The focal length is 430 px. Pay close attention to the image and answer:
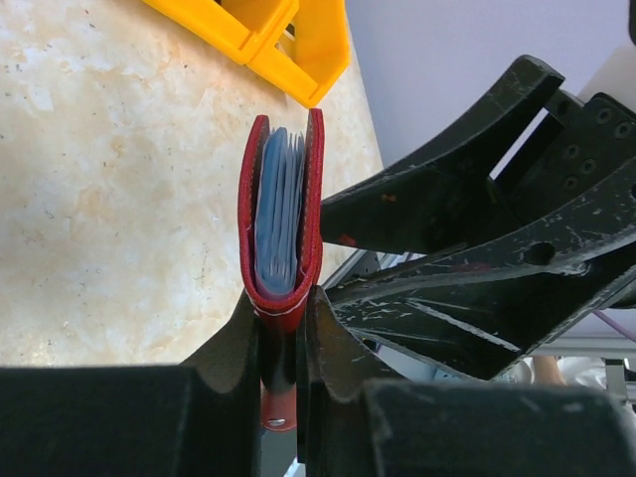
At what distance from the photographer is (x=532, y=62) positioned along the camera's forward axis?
6.94 inches

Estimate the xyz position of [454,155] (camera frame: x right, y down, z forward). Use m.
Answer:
(0.056, -0.034, 0.182)

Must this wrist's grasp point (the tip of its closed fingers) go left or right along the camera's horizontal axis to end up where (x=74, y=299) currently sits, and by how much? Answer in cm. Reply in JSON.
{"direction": "left", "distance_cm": 14.0}

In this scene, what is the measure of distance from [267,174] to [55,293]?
198 mm

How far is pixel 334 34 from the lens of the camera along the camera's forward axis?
1.563 ft

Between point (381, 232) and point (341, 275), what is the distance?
0.364 m

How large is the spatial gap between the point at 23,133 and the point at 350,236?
199 mm

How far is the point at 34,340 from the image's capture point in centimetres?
23.0

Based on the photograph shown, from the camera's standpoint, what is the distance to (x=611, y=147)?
155 mm

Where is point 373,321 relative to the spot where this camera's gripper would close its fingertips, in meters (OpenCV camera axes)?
(0.031, 0.012, 0.016)

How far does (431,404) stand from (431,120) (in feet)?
2.501

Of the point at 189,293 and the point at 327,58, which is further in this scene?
the point at 327,58

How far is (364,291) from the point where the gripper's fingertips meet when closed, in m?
0.028

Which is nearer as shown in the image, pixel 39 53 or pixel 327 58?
pixel 39 53

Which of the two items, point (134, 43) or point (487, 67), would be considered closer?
point (134, 43)

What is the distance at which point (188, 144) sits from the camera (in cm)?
35.3

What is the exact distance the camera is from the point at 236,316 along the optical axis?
114 millimetres

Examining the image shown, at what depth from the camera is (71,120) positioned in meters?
0.264

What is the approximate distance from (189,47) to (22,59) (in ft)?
0.505

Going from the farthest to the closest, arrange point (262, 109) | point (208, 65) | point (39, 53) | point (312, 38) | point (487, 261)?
1. point (312, 38)
2. point (262, 109)
3. point (208, 65)
4. point (39, 53)
5. point (487, 261)

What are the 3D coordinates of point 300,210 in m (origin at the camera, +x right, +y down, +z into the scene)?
(-0.005, -0.007, 0.111)

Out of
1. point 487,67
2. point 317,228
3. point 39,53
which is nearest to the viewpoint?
point 317,228

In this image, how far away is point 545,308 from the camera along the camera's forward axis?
0.159 metres

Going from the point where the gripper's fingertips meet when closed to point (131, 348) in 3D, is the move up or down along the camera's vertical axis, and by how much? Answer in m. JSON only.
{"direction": "down", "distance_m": 0.056}

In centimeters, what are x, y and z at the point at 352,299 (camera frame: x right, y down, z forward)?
(1.2, 2.2, 15.5)

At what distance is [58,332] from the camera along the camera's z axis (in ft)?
0.795

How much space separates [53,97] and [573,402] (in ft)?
1.003
